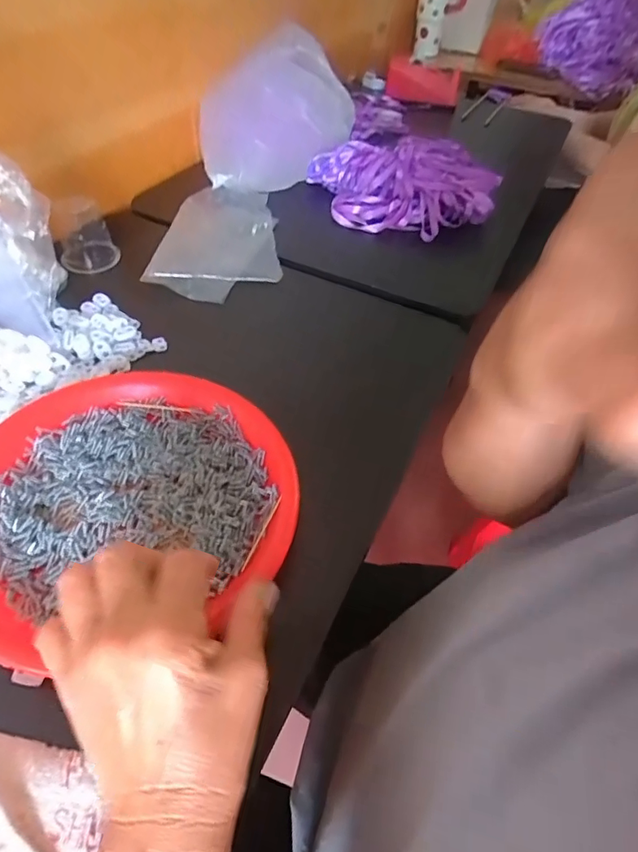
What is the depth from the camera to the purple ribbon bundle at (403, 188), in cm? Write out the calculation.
Edge pixels: (306, 175), (493, 197)
True size parallel to the image plane ≈ 26.4 cm
Size in the image = sqrt((493 - 306)^2 + (197 - 175)^2) = 188 px
Focal length ≈ 490 px
Depth = focal length * true size / size in the image = 490 * 26.4 / 188 = 68.8 cm
